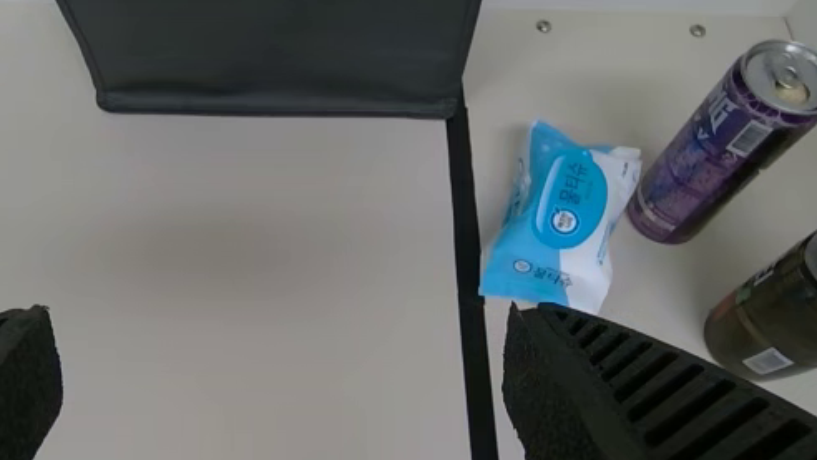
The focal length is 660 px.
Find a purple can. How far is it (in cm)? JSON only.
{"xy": [779, 90], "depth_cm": 36.9}
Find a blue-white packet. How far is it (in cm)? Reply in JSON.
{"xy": [572, 190], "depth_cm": 45.0}
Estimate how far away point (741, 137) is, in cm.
38.7
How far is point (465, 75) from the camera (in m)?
0.57
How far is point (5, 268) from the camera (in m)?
0.48
